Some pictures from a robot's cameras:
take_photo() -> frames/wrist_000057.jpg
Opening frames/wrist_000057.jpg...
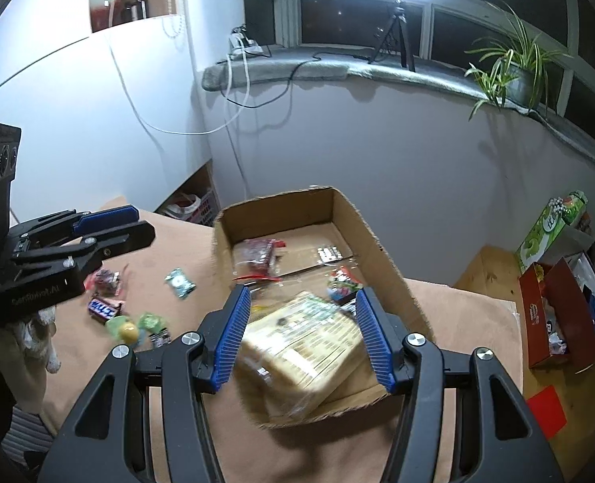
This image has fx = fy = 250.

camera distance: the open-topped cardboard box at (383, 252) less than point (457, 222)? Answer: yep
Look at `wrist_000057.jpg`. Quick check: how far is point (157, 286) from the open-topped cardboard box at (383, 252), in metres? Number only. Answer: 0.296
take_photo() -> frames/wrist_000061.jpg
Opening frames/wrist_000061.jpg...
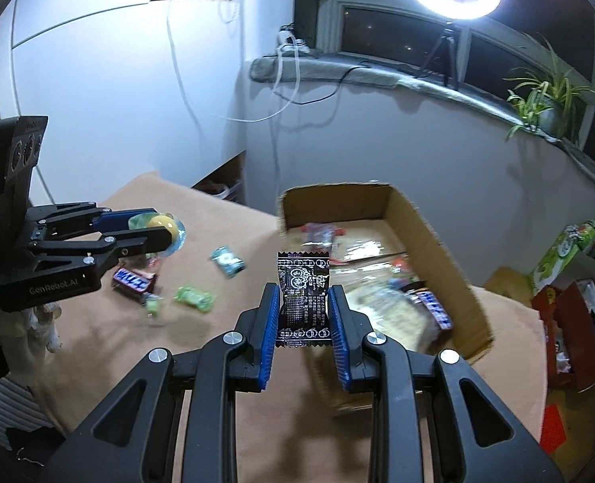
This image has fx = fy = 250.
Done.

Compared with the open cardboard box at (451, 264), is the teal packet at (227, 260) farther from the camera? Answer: yep
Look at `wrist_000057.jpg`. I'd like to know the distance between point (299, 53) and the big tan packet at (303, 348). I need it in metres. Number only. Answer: 0.857
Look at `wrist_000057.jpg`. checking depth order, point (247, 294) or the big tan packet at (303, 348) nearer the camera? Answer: point (247, 294)
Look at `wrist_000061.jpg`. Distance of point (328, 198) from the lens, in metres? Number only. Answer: 0.331
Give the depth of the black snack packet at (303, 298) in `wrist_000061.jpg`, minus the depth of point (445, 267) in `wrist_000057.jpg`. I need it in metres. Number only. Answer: -0.639
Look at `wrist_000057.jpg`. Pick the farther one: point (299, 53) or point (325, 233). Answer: point (299, 53)
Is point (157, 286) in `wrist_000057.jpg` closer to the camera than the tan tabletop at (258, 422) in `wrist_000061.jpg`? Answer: nope
